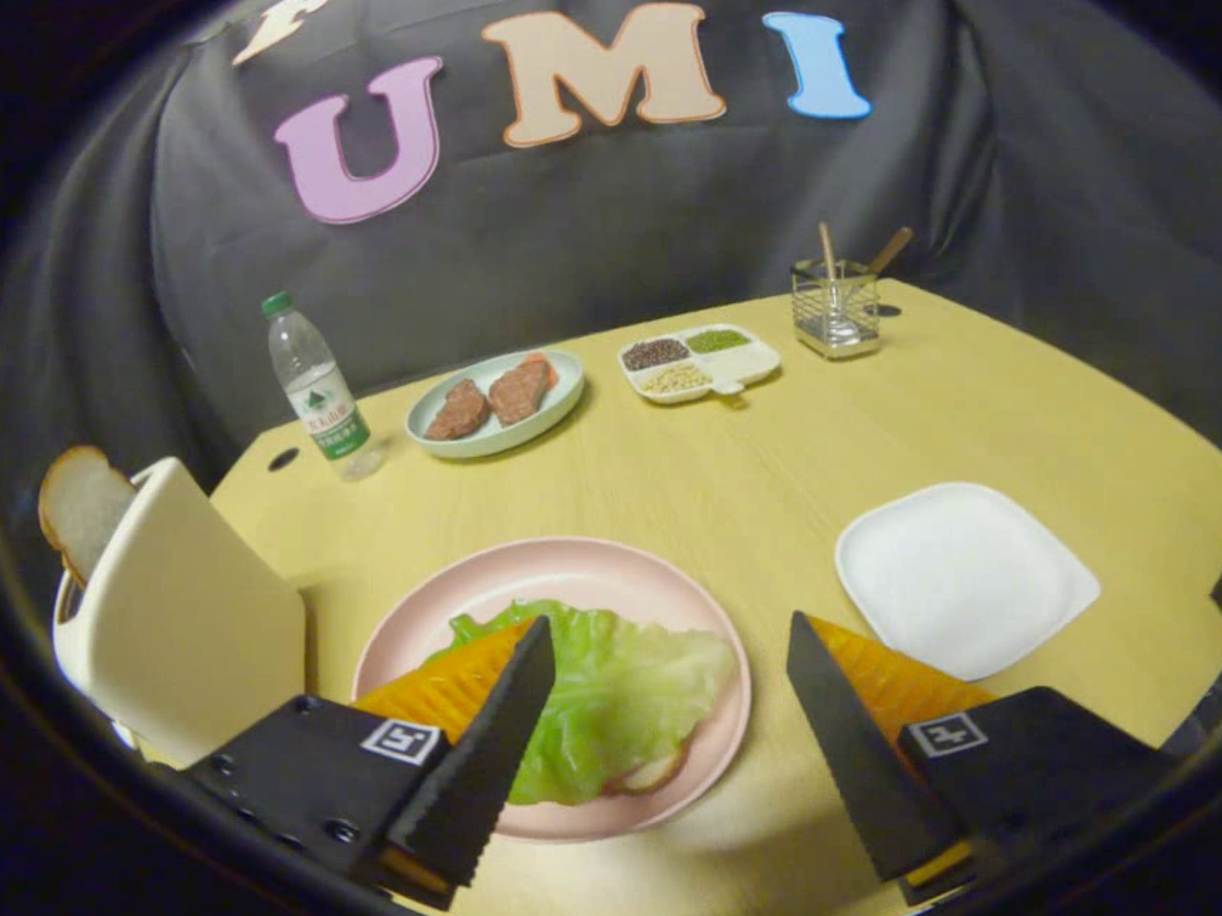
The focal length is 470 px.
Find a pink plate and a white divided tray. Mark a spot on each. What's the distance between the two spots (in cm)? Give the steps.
Pink plate: pixel (594, 574), depth: about 25.6 cm
White divided tray: pixel (734, 367), depth: about 49.2 cm
Gap in the image plane: about 20.9 cm
Depth gap = 49.2 - 25.6 = 23.6 cm
Total distance = sqrt(gap in the image plane^2 + depth gap^2) = sqrt(20.9^2 + 23.6^2) = 31.5 cm
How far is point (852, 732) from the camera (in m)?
0.083
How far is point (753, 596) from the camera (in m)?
0.247
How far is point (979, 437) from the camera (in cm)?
34.5
